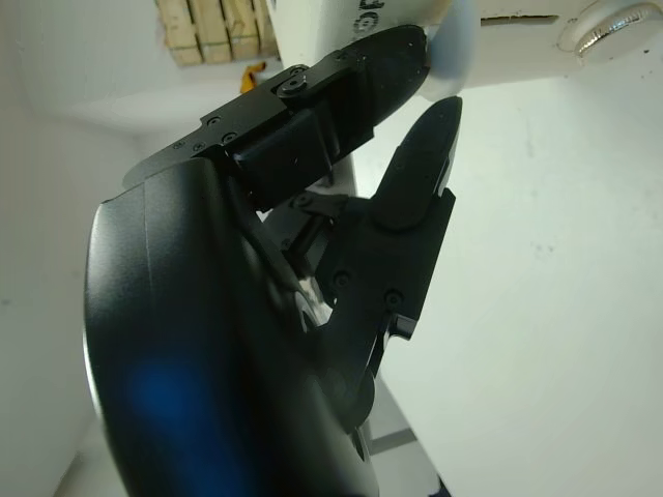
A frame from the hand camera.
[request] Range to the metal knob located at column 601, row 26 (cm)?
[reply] About 11.1 centimetres.
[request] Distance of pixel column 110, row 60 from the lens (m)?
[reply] 2.314 metres, roughly.
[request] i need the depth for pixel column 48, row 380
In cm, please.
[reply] I'd estimate 238.0 centimetres.
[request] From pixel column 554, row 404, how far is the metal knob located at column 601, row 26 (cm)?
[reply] That's roughly 28.1 centimetres.
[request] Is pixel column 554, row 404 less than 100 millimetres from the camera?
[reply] No.
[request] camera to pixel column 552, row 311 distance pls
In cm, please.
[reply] Close to 23.8 centimetres.
